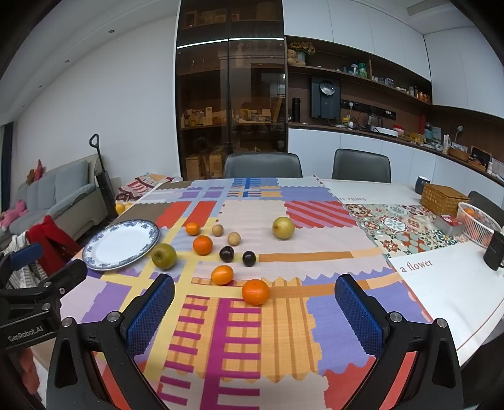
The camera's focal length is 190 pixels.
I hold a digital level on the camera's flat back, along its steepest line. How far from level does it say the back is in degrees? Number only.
66

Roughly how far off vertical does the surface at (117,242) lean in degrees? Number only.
88

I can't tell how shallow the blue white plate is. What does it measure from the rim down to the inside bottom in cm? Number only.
1.1

